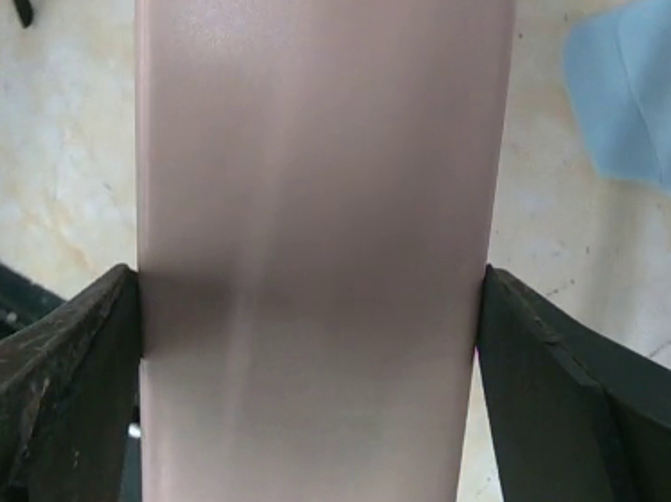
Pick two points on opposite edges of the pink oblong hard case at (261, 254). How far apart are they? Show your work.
Real size: about 6.7 cm
Edges: (139, 254), (484, 254)
Size in pixels = 484 - 139 = 345 px
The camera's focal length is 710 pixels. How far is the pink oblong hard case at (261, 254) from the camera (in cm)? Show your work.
Depth = focal length * real size / size in pixels = 710 * 6.7 / 345 = 13.8 cm
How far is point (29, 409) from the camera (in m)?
0.080
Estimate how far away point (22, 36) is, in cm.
38.4
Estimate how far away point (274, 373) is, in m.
0.143
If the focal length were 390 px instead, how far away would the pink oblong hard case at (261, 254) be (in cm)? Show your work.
Depth = focal length * real size / size in pixels = 390 * 6.7 / 345 = 7.6 cm
